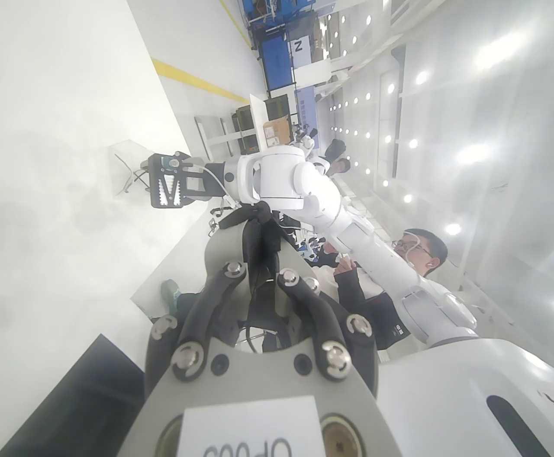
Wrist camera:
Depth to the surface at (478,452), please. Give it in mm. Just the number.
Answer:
229
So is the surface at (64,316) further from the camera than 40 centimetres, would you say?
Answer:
no
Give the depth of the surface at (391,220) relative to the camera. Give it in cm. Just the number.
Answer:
568.1
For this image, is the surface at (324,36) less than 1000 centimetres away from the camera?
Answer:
yes
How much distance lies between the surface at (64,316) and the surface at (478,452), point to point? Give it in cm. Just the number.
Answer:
53.0
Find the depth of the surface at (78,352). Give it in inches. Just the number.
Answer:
9.8
